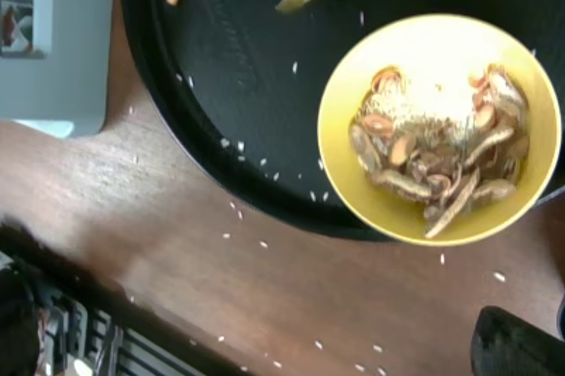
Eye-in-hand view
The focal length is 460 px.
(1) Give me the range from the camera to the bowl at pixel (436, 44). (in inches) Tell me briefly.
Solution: From the viewpoint of this photo, the bowl at pixel (436, 44) is 10.0 in away.
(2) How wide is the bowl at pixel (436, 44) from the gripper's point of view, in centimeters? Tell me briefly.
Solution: The bowl at pixel (436, 44) is approximately 12.1 cm in width.
